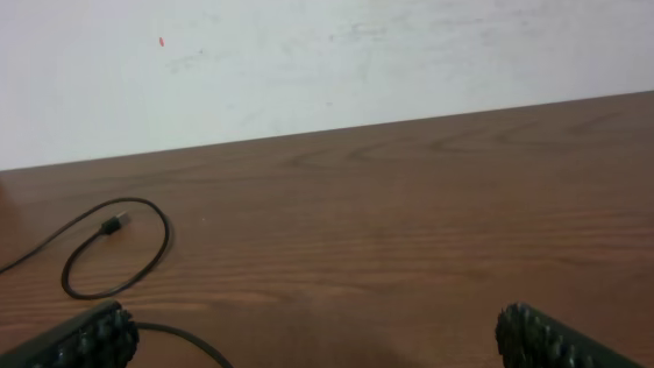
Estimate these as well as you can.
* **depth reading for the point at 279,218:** 418 mm.
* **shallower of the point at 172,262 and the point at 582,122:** The point at 172,262.
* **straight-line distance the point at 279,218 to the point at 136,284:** 156 mm.
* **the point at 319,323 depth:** 294 mm.
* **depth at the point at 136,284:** 353 mm.
